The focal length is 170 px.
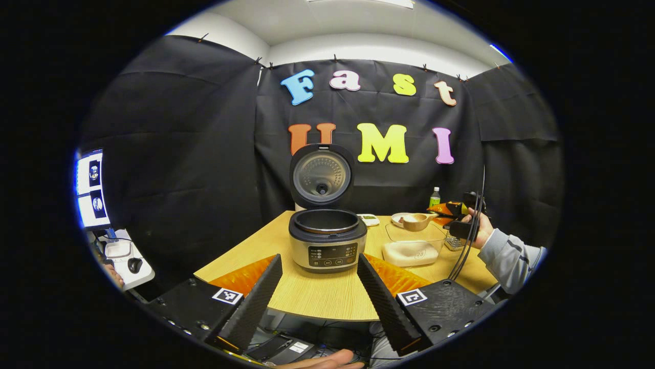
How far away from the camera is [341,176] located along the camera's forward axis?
0.574 m

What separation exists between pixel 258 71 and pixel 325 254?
55.79 inches

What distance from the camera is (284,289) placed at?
1.027 ft

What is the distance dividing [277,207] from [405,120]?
1100mm

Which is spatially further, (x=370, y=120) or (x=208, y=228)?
(x=370, y=120)

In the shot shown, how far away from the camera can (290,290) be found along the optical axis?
12.24 inches

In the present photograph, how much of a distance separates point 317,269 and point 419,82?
1.432 metres

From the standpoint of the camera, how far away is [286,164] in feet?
3.341

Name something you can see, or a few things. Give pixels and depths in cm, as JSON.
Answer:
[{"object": "open rice cooker", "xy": [327, 238], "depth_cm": 37.4}]

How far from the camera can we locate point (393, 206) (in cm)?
98.9

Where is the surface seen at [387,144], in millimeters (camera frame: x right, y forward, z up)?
(398, 965, 298)

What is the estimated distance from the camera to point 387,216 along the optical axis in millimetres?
896

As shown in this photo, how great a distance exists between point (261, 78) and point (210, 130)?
0.671 meters

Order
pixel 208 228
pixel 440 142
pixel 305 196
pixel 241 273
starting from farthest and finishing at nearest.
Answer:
pixel 440 142, pixel 208 228, pixel 305 196, pixel 241 273

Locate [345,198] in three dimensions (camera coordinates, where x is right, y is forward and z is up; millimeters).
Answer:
(72, 580, -54)

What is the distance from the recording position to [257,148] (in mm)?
1006

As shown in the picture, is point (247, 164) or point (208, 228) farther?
point (247, 164)

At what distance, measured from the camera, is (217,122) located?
731 mm
